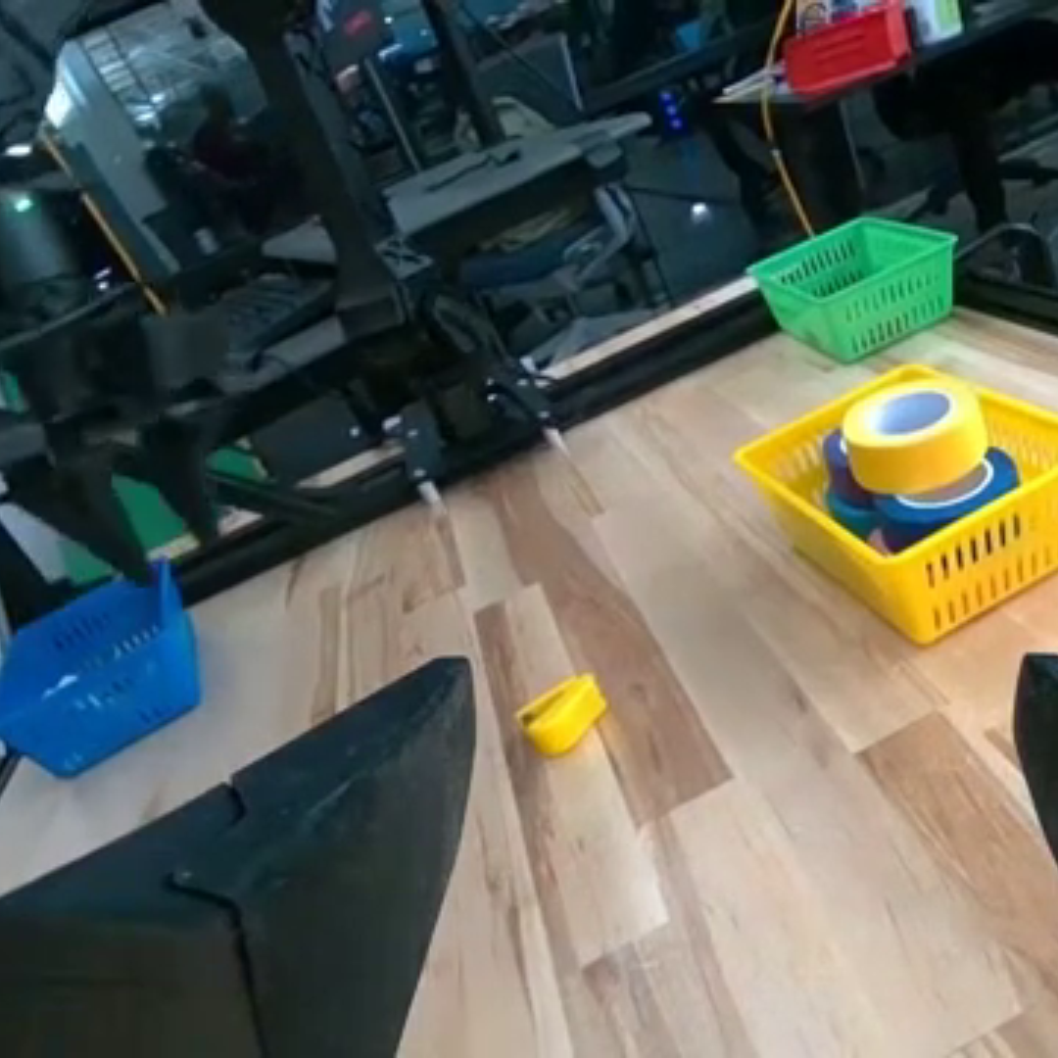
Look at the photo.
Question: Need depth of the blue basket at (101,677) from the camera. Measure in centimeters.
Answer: 56.6

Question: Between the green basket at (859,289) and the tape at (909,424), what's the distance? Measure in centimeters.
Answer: 26.4

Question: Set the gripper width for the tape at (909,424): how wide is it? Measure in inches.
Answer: 2.3

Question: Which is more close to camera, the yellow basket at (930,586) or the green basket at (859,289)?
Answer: yellow basket

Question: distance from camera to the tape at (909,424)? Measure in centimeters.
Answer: 42.9

